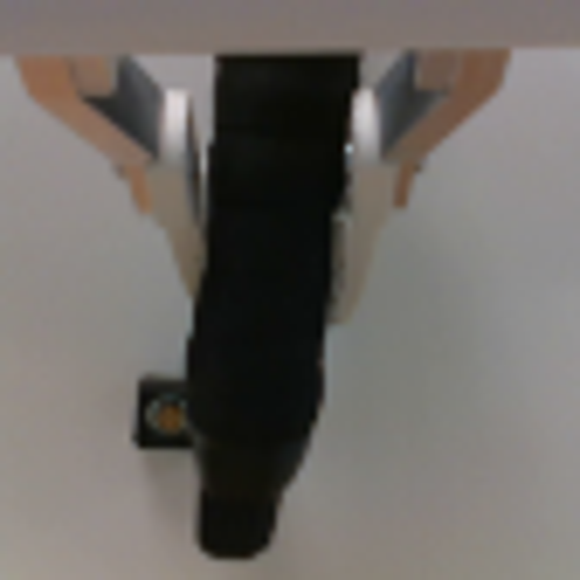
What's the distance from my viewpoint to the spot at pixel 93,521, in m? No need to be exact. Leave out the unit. 0.22
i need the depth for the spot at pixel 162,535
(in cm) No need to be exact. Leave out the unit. 22
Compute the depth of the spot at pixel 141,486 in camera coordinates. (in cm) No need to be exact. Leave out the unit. 22
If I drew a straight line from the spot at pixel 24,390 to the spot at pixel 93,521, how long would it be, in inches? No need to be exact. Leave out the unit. 2
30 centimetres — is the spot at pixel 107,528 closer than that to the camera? Yes.
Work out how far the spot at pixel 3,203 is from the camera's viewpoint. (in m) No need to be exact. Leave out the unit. 0.22
